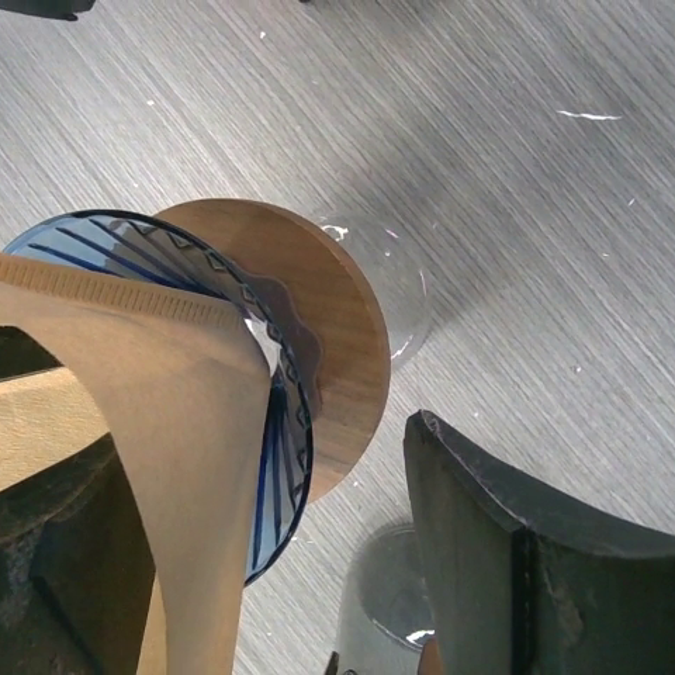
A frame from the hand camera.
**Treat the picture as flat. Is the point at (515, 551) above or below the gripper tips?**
Below

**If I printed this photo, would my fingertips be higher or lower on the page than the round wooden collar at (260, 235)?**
Lower

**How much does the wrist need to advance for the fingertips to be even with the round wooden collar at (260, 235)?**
Approx. 2.1 inches

